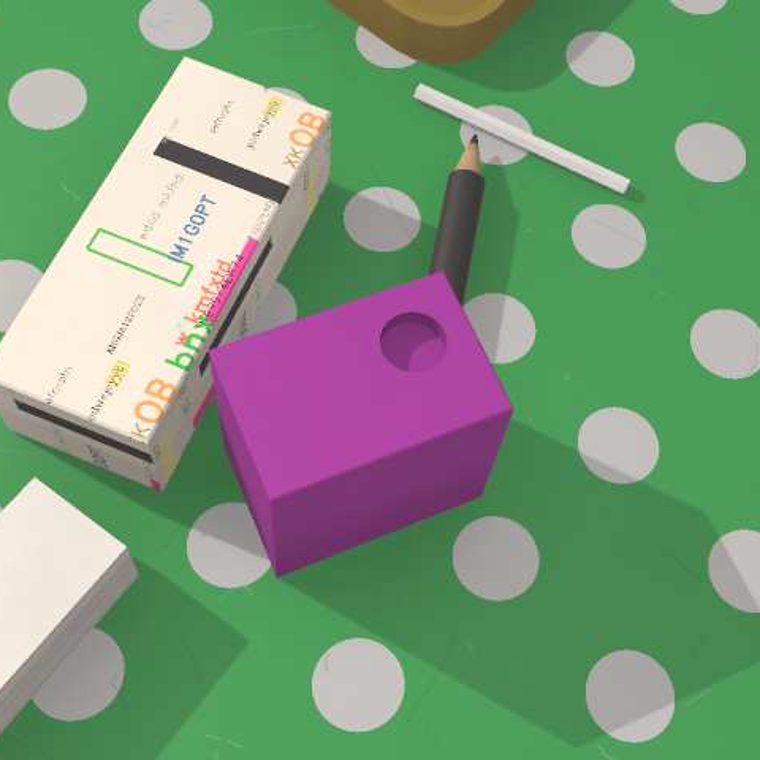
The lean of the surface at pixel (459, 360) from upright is 90°.
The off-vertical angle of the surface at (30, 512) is 90°.
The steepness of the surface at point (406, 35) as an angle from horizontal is 90°.
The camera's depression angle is 64°.
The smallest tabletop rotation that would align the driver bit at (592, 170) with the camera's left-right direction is 28°.
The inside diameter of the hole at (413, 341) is 0.7 inches.
